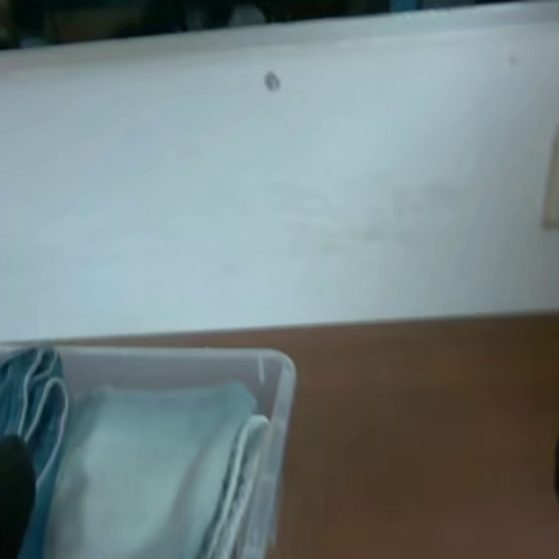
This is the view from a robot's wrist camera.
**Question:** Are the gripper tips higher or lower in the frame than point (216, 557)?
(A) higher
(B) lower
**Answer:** (A)

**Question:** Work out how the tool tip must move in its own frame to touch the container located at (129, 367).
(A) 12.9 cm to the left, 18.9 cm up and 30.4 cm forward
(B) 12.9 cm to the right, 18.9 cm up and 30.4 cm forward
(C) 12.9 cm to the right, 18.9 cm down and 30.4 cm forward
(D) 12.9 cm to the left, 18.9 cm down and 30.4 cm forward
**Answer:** (D)

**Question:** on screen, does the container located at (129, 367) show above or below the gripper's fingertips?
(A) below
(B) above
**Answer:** (B)

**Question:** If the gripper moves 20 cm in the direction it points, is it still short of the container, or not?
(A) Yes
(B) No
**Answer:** (A)

